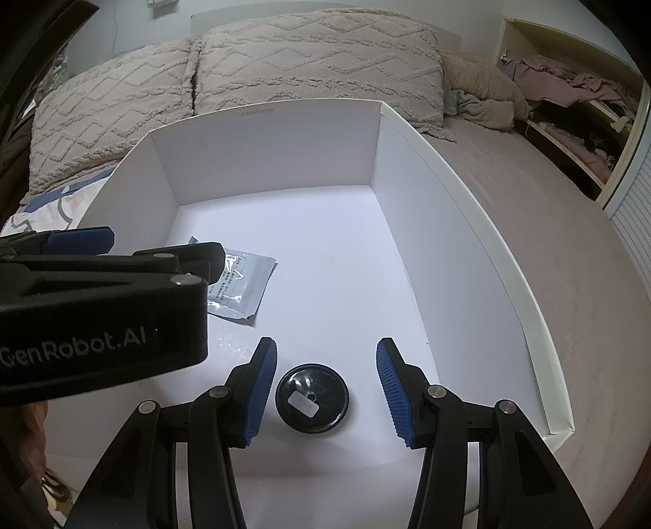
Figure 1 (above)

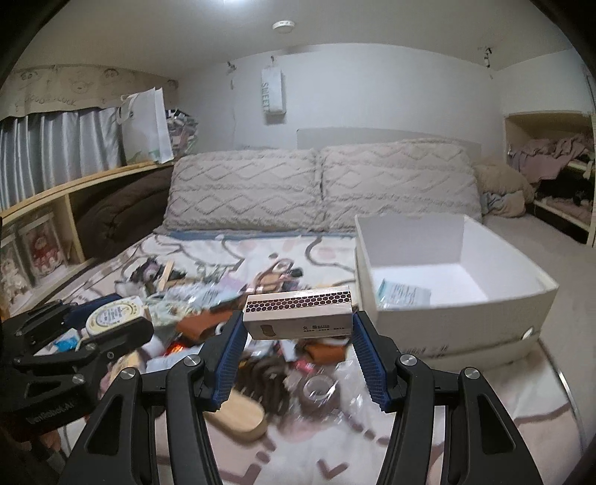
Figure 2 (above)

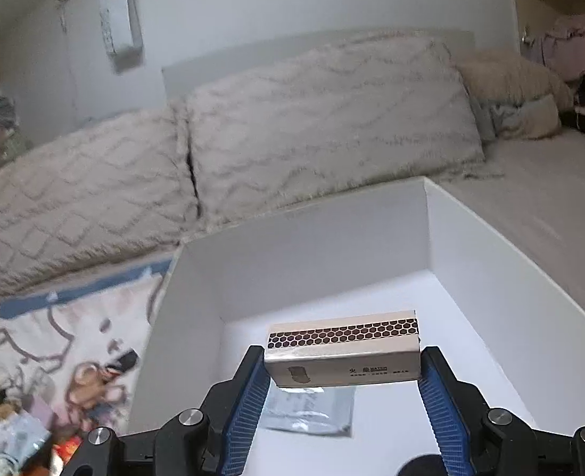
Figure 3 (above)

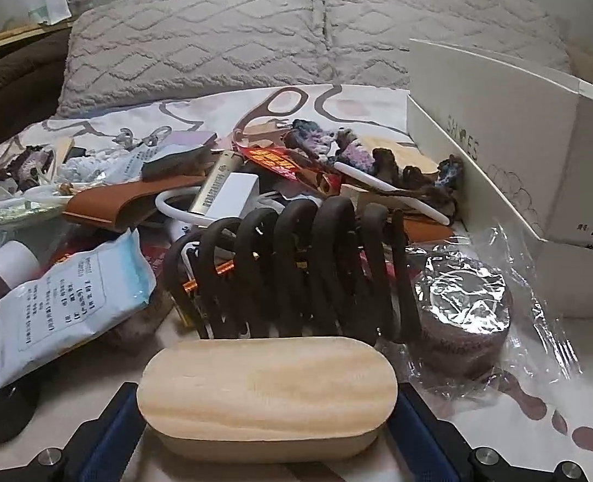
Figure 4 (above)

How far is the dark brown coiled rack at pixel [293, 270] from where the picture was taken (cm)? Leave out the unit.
11.5
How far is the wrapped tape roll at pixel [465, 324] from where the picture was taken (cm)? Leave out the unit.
11.1
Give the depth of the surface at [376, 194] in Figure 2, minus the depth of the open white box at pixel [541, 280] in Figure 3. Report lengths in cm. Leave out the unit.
62.0
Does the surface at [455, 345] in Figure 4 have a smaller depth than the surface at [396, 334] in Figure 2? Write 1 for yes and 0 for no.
1
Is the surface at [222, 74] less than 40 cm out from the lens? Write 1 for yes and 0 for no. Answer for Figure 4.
0
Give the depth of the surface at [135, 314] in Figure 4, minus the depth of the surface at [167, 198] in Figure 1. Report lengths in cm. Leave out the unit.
-11.7
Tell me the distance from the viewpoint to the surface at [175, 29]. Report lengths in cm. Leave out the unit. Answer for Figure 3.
93.6
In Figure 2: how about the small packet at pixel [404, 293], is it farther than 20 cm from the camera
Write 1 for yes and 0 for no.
1
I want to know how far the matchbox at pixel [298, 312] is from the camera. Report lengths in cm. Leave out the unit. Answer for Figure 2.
10.7
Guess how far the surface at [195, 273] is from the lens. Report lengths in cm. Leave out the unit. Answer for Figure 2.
48.3
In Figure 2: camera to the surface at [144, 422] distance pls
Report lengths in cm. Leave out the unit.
4.9
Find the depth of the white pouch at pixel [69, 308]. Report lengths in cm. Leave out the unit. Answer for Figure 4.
12.0
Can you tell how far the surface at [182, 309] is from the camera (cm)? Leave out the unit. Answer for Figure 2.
32.9
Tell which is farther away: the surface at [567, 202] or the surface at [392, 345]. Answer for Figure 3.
surface at [567, 202]
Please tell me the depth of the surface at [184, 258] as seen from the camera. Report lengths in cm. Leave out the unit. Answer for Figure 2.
58.4
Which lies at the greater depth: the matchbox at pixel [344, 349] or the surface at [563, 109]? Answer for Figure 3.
surface at [563, 109]
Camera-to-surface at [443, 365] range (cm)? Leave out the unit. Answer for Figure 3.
9.1
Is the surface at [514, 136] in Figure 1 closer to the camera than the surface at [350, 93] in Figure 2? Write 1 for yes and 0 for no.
1
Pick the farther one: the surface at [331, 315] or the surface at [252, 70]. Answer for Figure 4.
surface at [252, 70]
